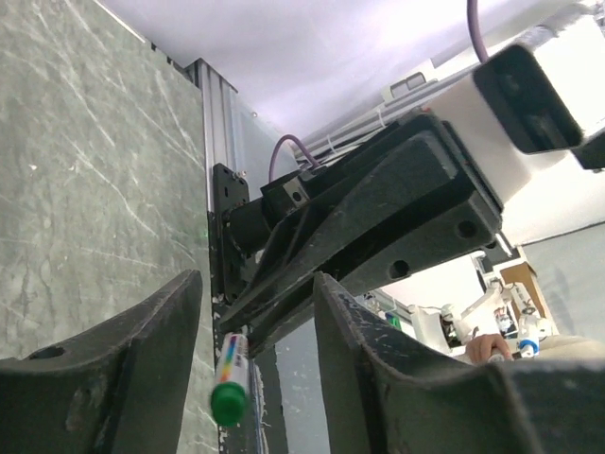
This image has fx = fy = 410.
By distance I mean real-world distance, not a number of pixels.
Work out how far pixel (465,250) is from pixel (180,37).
55.7 centimetres.
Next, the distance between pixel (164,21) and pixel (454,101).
51.7 centimetres.
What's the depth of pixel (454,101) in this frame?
17.8 centimetres.
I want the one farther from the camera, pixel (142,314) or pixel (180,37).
Pixel (180,37).
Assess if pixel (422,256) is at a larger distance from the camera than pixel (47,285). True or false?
False.
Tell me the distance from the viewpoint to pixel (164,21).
55.9 centimetres.
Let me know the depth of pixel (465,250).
17.8 centimetres.
